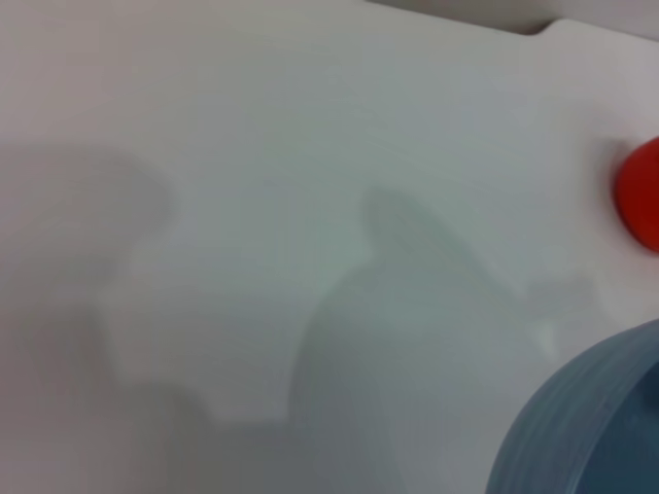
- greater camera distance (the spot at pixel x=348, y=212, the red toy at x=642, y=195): The red toy at x=642, y=195
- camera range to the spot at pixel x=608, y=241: 39 cm
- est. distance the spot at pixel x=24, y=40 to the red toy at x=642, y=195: 35 cm
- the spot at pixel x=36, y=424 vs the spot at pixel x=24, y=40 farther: The spot at pixel x=24, y=40
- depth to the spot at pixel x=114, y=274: 23 cm
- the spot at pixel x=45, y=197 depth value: 23 cm
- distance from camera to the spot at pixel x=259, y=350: 25 cm
